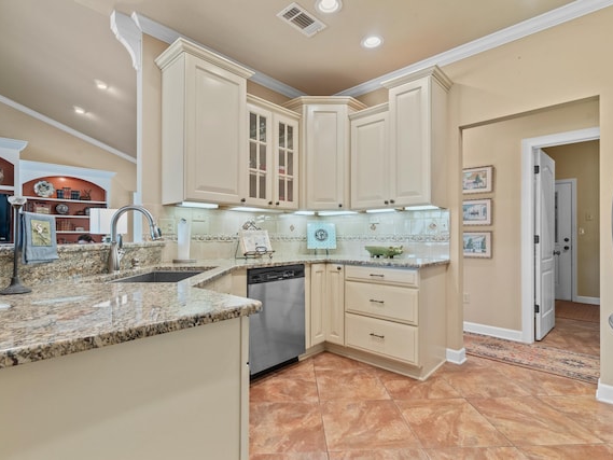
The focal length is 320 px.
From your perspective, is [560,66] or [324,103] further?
[324,103]

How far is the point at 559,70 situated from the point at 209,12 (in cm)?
259

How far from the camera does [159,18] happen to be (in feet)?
7.81

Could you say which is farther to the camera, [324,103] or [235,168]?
[324,103]

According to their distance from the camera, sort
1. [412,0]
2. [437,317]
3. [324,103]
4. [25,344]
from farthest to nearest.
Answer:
[324,103]
[437,317]
[412,0]
[25,344]

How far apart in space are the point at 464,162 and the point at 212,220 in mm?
2951

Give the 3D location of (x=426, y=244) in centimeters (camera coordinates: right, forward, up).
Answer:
(113, 299, -13)

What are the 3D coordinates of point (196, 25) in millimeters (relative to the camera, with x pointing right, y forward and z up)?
(-844, 2447, 1574)

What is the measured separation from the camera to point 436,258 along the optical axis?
290 centimetres

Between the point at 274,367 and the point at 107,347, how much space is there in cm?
211

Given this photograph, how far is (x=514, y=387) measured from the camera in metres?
2.33

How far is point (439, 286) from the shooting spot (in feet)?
9.00

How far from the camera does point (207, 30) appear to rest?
2512mm

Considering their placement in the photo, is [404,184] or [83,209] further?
[83,209]

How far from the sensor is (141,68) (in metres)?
2.45

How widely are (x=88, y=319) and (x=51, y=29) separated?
315cm

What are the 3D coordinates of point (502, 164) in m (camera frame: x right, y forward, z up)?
(2.14, 3.47, 0.72)

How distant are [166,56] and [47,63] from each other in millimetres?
1788

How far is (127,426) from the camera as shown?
711 mm

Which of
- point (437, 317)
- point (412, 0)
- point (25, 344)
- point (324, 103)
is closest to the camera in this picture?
point (25, 344)

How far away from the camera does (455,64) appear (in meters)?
2.83

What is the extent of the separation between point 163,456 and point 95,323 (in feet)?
1.18

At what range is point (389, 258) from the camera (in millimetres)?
2914
